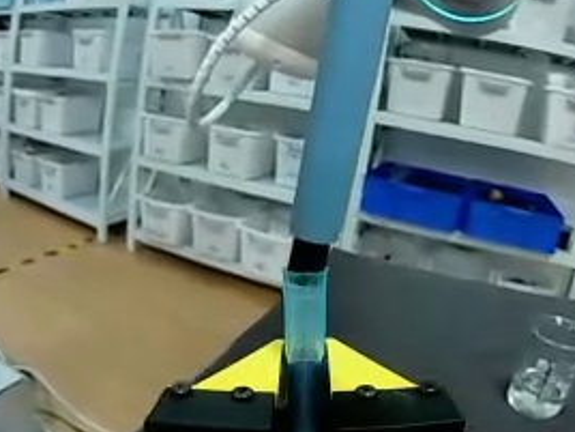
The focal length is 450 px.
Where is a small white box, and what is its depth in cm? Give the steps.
Location: (239, 151)
Endpoints: (209, 152), (273, 152)
Apparent size = 273 - 209 = 64 px
Actual size ≈ 31.3 cm
Depth = focal length × actual size / apparent size = 450 × 31.3 / 64 = 220.1 cm
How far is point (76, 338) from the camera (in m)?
1.503
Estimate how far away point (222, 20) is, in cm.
254.3
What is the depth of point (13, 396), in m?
0.764
